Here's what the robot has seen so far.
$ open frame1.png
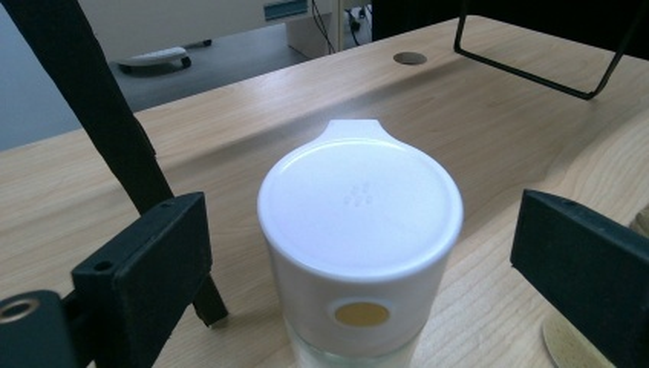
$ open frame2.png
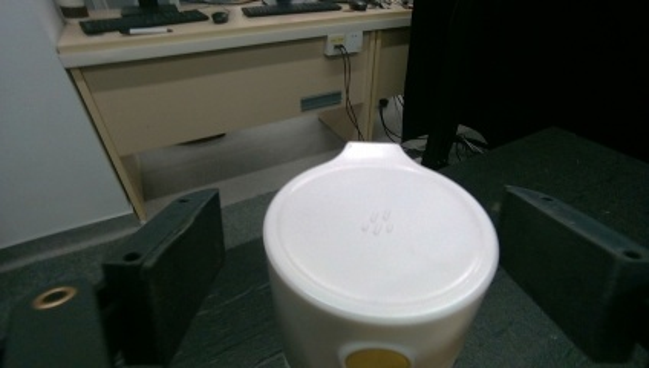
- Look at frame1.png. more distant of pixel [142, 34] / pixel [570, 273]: pixel [142, 34]
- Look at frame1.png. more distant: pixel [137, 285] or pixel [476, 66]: pixel [476, 66]
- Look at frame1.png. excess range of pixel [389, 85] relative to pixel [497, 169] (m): 0.150
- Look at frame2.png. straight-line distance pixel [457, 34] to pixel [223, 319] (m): 1.344
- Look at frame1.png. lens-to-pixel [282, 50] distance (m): 2.145
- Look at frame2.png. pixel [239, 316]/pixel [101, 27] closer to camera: pixel [239, 316]
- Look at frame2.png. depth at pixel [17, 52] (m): 1.019
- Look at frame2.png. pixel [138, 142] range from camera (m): 1.371
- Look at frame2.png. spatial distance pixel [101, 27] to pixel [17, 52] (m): 0.285
